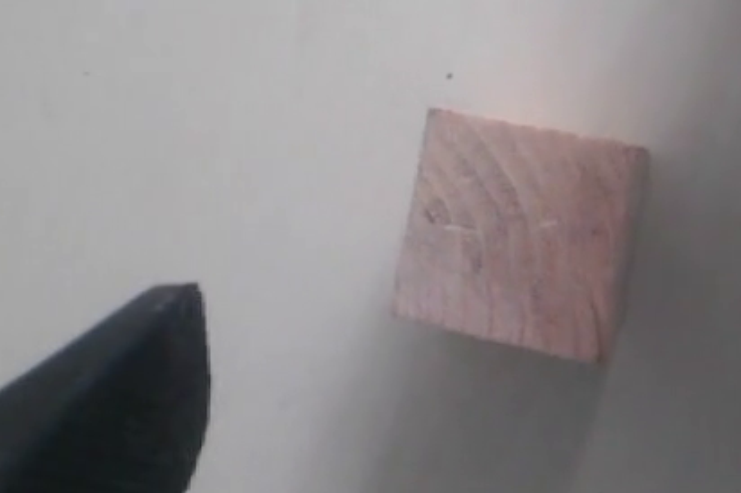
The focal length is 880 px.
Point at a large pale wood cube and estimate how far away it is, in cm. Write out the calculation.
Position in the image: (522, 216)
Endpoints: (500, 340), (539, 129)
Apparent size = √((539 − 500)² + (340 − 129)²) = 215 px
Actual size ≈ 3.7 cm
Distance from the camera = focal length × actual size / apparent size = 880 × 3.7 / 215 = 15.1 cm
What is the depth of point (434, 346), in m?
0.195
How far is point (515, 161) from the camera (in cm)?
15.5
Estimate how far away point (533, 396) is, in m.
0.189
